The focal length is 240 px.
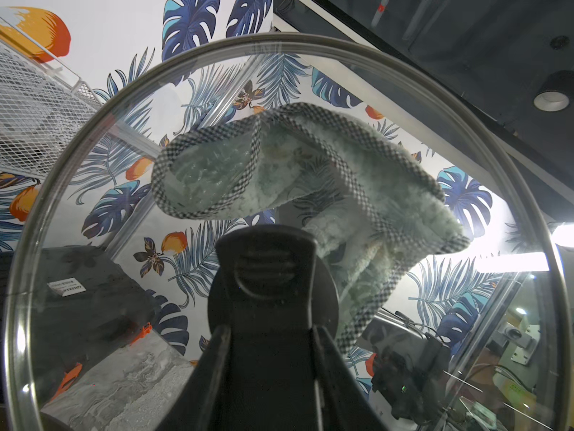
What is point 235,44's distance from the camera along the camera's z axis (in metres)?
0.150

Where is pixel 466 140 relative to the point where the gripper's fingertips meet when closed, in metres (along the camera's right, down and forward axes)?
(0.115, -0.089, 0.054)

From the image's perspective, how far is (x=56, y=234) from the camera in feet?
0.503

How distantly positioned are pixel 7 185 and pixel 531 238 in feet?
2.160

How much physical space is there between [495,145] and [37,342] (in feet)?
0.956

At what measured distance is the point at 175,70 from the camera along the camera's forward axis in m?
0.151

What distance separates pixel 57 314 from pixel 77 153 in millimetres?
101

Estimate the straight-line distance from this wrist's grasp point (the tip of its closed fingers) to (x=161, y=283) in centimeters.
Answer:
71.8

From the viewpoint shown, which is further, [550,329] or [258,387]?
[550,329]

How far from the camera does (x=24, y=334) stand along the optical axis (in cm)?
13.5

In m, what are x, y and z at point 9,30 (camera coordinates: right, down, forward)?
(-0.340, -0.211, 0.264)

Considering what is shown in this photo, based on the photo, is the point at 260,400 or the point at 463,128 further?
the point at 463,128

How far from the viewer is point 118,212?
0.662 metres

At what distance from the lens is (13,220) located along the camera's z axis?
1.420 ft

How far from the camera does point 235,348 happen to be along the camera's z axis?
0.271ft

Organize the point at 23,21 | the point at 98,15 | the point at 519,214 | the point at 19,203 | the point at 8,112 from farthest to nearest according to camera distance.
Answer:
the point at 19,203 → the point at 98,15 → the point at 8,112 → the point at 23,21 → the point at 519,214

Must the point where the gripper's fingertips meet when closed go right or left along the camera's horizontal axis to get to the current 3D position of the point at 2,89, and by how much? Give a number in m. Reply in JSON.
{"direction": "left", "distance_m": 0.362}

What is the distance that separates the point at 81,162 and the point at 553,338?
0.930 feet

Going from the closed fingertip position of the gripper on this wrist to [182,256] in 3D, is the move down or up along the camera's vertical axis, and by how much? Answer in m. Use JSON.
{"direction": "down", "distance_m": 0.069}

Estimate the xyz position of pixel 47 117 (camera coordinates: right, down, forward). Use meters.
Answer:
(-0.368, -0.141, 0.342)

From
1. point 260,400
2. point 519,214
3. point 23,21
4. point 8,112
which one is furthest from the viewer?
point 8,112

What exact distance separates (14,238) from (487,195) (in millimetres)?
1222

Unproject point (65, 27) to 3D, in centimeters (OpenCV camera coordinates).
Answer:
(-31.9, -25.2, 31.5)

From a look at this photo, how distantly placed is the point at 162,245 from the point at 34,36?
51.9 cm

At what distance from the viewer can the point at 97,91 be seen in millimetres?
414

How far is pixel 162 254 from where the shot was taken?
0.708 meters

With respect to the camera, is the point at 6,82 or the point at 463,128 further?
the point at 6,82
